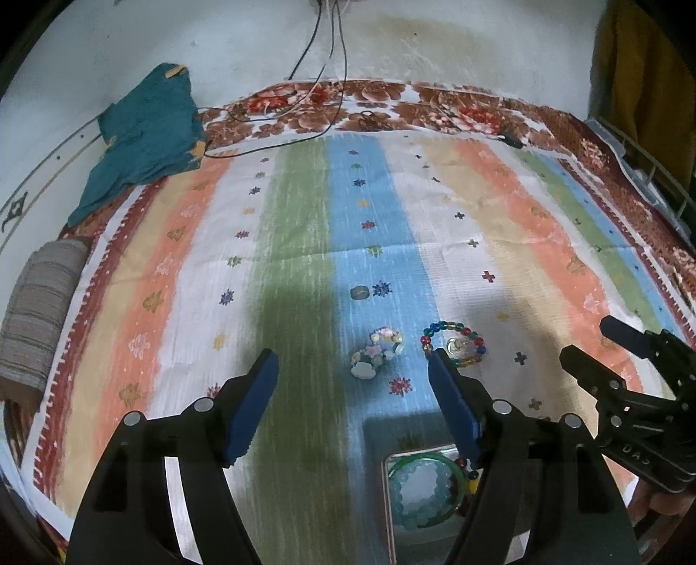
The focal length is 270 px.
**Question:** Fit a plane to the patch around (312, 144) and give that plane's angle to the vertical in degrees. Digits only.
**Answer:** 90

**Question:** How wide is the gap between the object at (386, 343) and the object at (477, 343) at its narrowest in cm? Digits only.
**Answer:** 2.1

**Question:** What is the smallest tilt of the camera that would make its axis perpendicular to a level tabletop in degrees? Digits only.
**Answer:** 37

